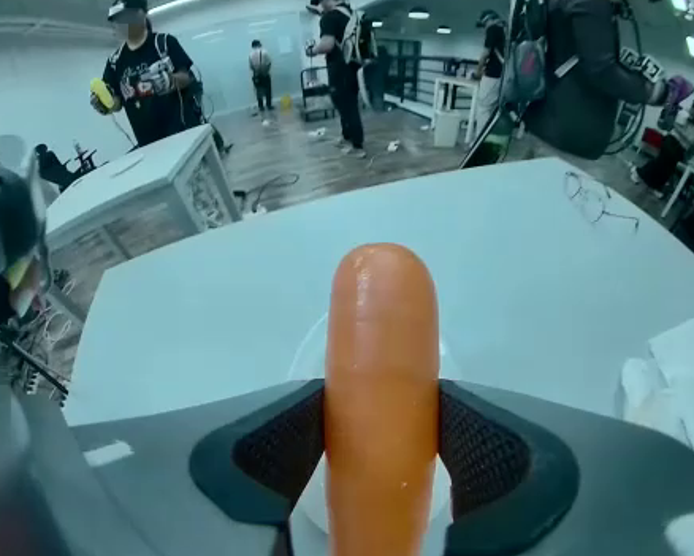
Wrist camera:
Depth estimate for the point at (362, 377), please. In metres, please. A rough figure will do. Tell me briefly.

The camera sees the point at (362, 377) at a depth of 0.09 metres.

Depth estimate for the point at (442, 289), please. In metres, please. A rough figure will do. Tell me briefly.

The camera sees the point at (442, 289) at a depth of 0.23 metres.

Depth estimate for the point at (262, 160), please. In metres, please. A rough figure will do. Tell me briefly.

The camera sees the point at (262, 160) at a depth of 2.39 metres.

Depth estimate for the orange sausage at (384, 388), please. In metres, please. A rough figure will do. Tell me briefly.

The camera sees the orange sausage at (384, 388) at a depth of 0.09 metres.

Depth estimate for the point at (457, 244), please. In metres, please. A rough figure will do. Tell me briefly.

The camera sees the point at (457, 244) at a depth of 0.27 metres.

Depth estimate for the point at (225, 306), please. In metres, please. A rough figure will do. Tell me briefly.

The camera sees the point at (225, 306) at a depth of 0.25 metres.

